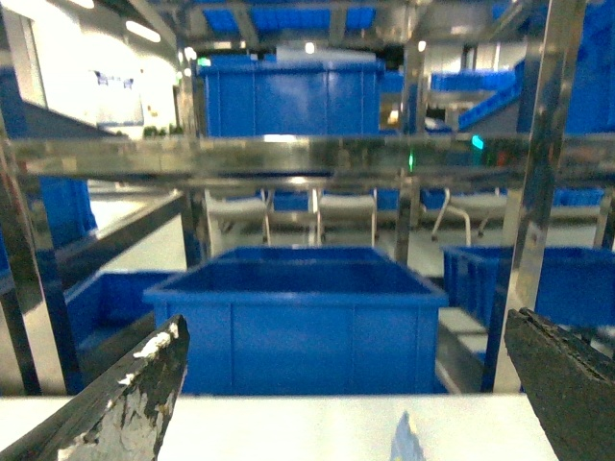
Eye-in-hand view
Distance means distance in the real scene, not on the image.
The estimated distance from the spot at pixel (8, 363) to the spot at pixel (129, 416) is 65 cm.
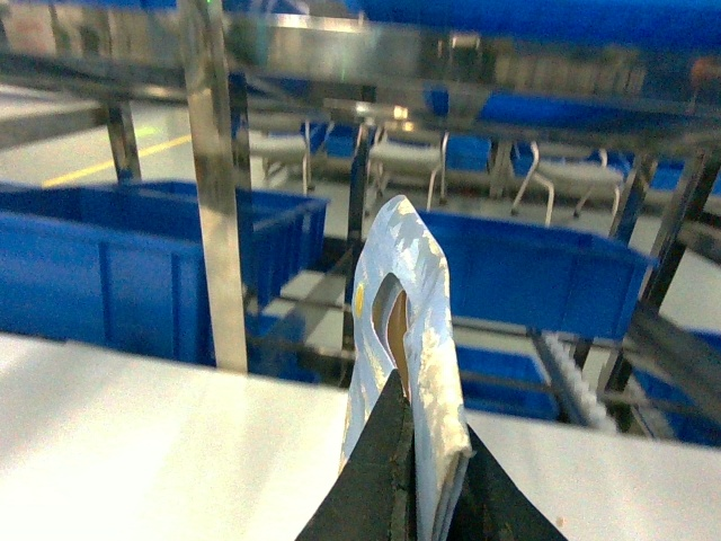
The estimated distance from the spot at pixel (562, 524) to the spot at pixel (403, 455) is 38 cm.
